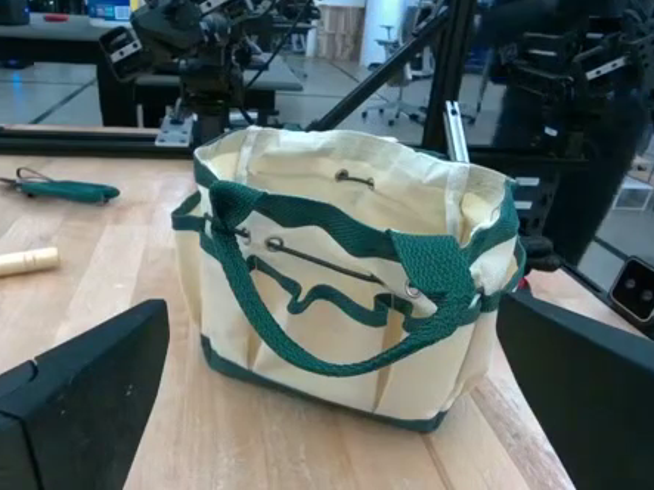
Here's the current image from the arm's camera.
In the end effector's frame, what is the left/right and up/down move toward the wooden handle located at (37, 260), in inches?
Move the gripper 9 inches left and 4 inches down.
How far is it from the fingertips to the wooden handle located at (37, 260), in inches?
I estimate 15 inches.
